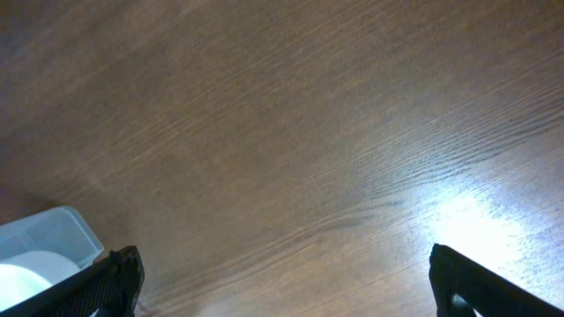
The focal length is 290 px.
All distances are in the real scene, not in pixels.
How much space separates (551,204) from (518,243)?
0.05 metres

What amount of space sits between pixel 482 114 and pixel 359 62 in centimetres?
13.2

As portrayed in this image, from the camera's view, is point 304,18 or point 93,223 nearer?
point 304,18

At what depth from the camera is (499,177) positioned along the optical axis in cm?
29.0

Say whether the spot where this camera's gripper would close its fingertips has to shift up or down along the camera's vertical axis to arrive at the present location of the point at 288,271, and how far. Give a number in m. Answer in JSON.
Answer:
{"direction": "down", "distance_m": 0.096}

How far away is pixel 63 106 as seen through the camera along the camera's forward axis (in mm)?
304

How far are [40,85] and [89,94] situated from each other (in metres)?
0.05

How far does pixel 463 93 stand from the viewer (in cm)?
27.6

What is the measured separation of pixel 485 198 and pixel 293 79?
0.766 feet

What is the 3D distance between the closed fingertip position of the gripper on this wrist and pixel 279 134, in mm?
209

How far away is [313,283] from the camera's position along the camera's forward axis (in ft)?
1.07

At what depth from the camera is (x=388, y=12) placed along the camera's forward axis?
26.6 centimetres

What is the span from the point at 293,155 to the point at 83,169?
0.772ft

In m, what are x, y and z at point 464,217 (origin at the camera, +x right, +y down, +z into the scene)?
(0.196, 0.064, 0.301)

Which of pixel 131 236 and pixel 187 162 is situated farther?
pixel 131 236

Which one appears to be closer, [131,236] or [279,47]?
[279,47]

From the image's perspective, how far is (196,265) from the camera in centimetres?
33.2

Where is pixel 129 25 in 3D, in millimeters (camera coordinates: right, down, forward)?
(-150, -131, 283)

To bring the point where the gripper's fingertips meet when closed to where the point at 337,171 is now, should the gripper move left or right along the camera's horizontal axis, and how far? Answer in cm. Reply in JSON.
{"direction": "right", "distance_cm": 6.1}

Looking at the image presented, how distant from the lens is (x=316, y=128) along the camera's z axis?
292 mm

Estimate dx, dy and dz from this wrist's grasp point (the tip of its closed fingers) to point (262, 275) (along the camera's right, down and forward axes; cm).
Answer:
(-2.0, 10.1, 23.4)

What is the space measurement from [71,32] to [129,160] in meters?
0.14

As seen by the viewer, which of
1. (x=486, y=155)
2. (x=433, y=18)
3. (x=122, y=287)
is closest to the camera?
(x=122, y=287)

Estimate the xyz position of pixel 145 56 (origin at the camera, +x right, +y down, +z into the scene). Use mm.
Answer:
(-135, -102, 288)

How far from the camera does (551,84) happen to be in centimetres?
26.9

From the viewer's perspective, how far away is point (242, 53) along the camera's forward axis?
0.924ft

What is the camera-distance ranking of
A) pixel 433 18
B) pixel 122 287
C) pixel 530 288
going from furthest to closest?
pixel 530 288
pixel 433 18
pixel 122 287
